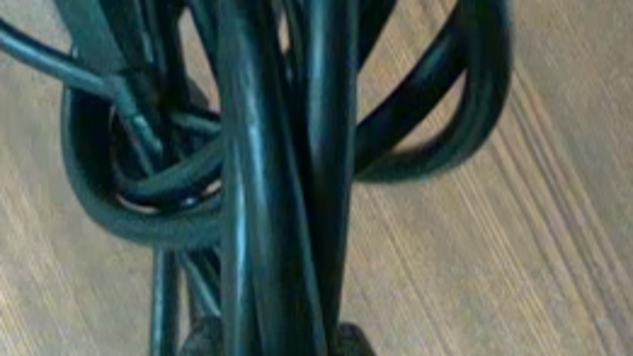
Would the point at (517,352) be farther from the viewpoint than the point at (287,243)?
=> yes
Where along the depth axis is the point at (631,13), counting from the camera in cm?
=> 43.5
What depth does the camera see the point at (612,61) at in cm?
=> 43.3
whether the point at (8,349) is farther from the viewer than the point at (316,73)
=> yes
Distance of the point at (335,192) from the lens in cm?
=> 8.7
how far between the point at (517,352) and the point at (287,243)
Give it in cm.
=> 37.0
